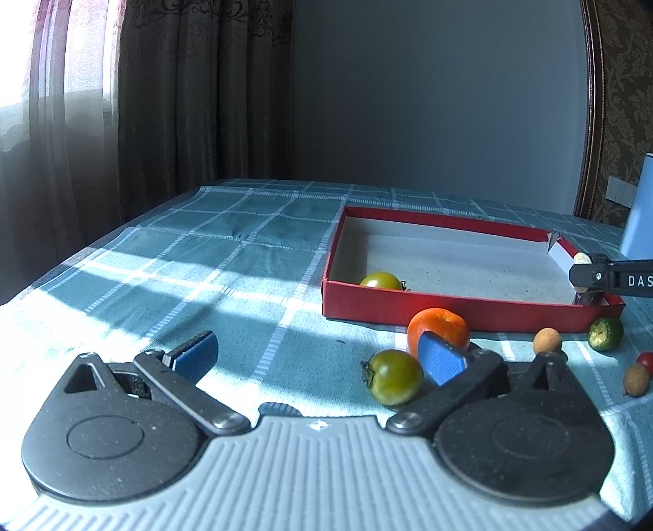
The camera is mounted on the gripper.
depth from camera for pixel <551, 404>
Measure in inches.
2.0
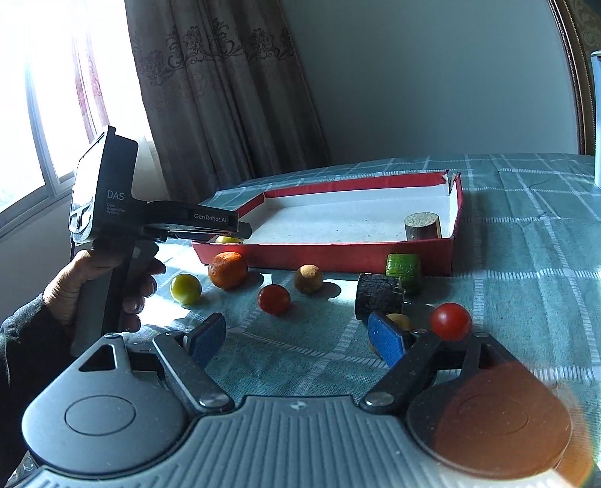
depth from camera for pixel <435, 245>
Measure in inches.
7.9
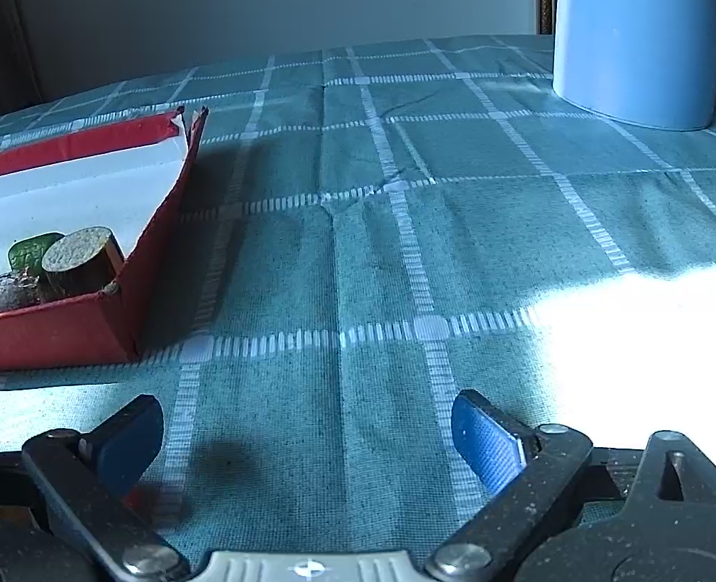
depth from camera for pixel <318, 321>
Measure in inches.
7.9
